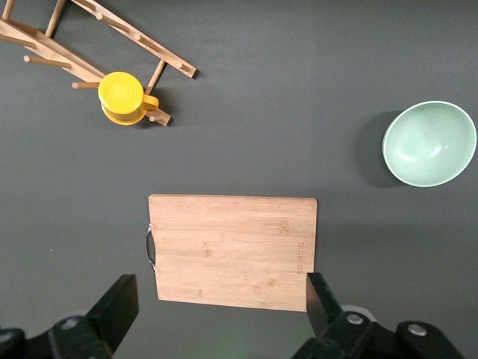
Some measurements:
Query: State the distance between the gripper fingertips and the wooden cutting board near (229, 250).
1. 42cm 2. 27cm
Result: 1
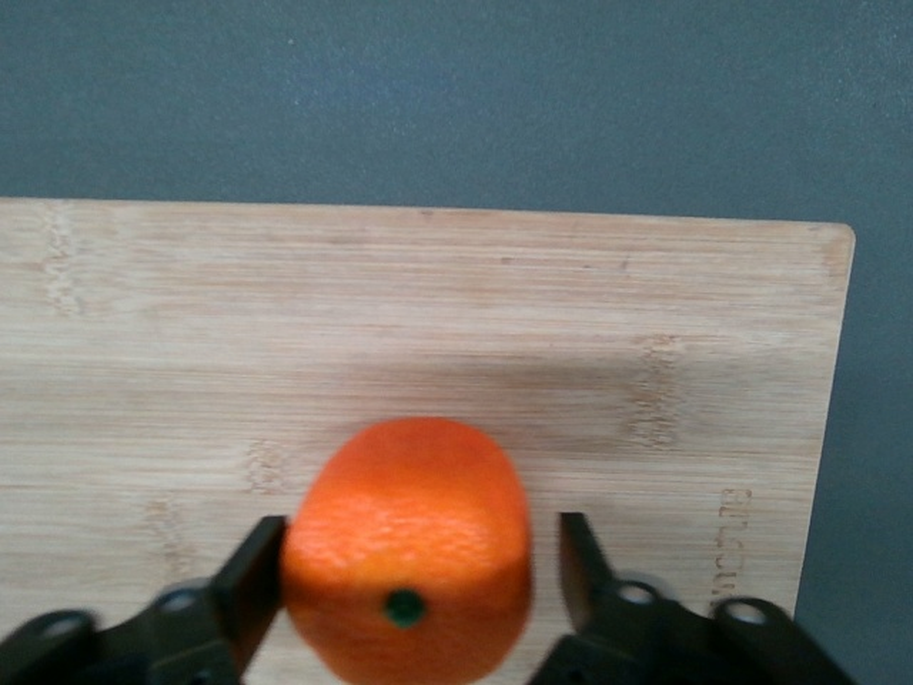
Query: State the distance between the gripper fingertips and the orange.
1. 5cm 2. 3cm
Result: 1
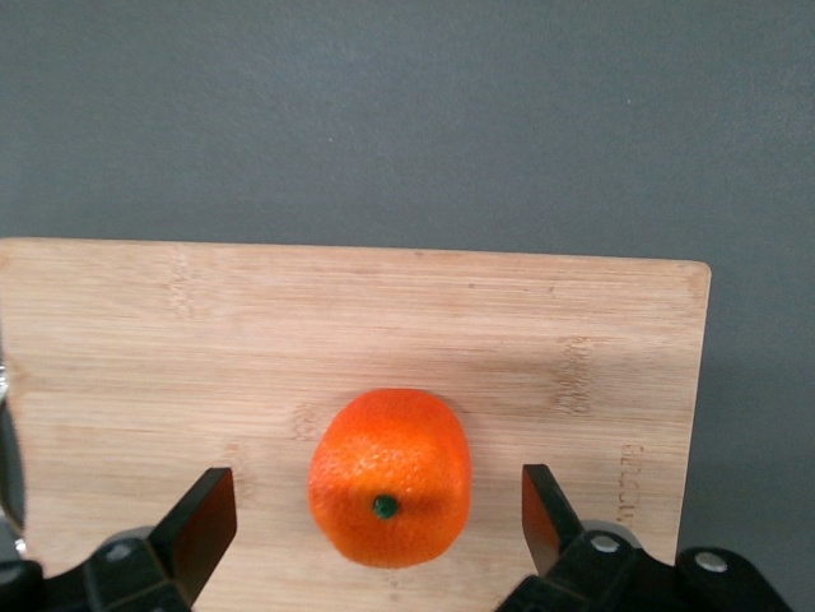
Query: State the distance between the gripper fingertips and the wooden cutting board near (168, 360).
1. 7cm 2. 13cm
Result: 2
